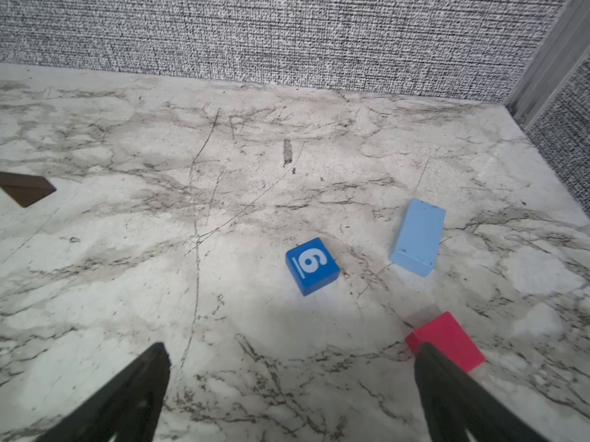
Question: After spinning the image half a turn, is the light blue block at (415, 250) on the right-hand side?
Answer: No

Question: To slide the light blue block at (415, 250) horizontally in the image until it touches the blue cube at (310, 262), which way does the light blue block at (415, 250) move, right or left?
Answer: Left

